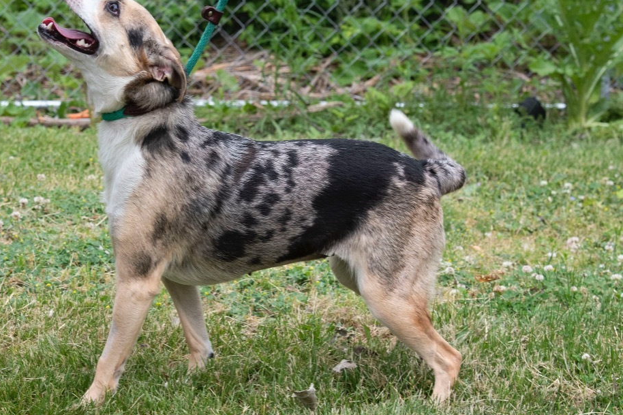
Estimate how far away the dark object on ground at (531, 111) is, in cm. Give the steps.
Opposite edges: (517, 104), (546, 113)
Real size ≈ 28.0 cm
Size in pixels = √((546 - 517)² + (113 - 104)²) = 30 px
Focal length ≈ 830 px
Distance = focal length · real size / size in pixels = 830 · 28.0 / 30 = 774.7 cm
